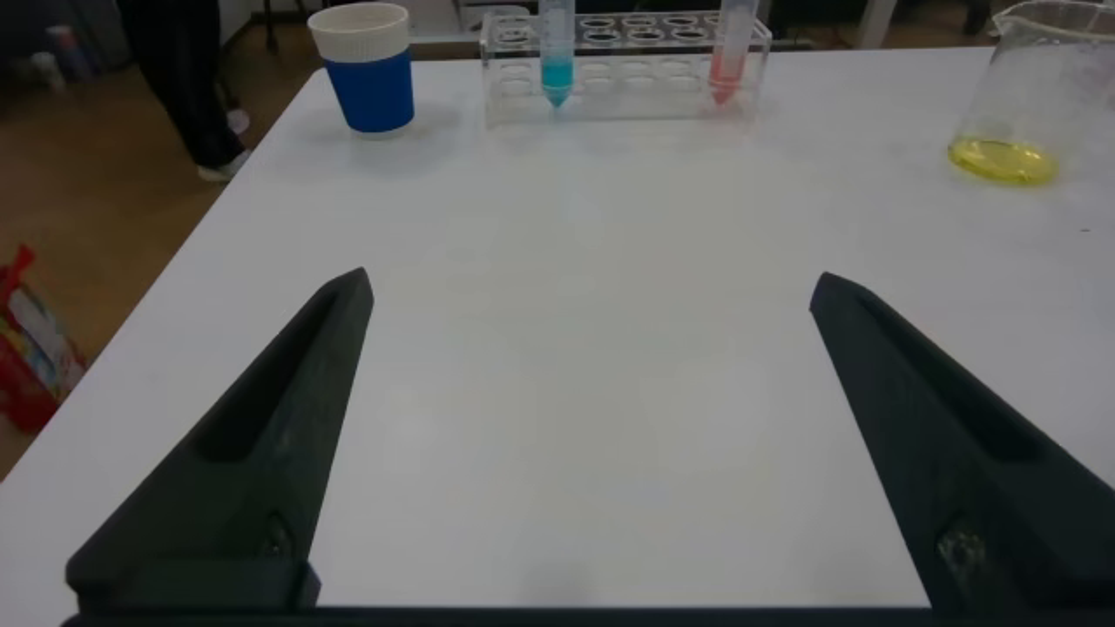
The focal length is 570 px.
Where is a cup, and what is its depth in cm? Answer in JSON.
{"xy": [361, 32], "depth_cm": 41.5}
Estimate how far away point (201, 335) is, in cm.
31.7
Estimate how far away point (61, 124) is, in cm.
219.2
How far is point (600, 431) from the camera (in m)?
0.266
